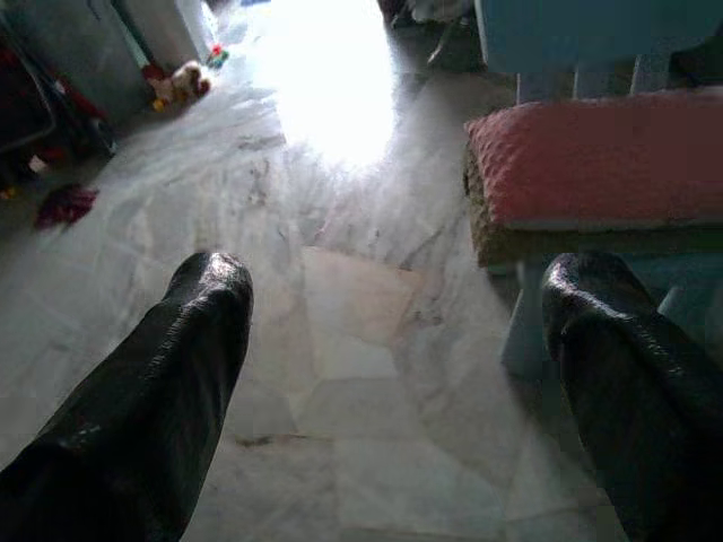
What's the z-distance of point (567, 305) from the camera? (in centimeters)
About 8.9 cm

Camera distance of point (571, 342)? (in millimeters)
About 84 mm

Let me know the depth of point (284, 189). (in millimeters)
About 1369 mm

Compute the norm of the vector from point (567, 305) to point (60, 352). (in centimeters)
About 133.1 cm

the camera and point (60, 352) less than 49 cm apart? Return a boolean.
False

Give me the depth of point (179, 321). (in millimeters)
About 75 mm

